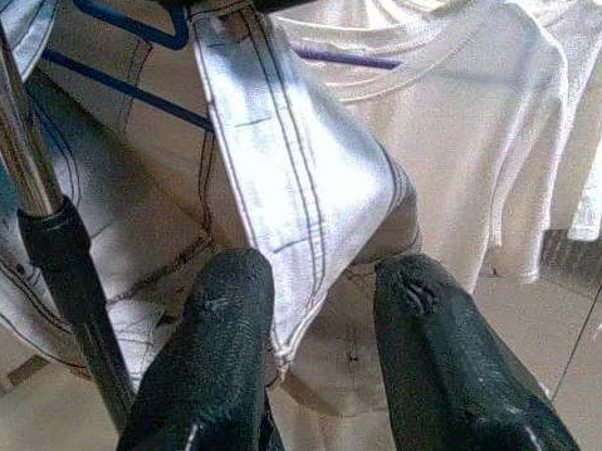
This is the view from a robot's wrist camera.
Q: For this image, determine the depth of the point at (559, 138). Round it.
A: Approx. 46cm
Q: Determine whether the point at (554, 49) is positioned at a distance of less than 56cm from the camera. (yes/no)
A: Yes
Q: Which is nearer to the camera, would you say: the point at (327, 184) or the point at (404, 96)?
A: The point at (327, 184)
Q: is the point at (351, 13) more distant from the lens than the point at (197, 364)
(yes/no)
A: Yes
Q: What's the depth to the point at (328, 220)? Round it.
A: Approx. 25cm
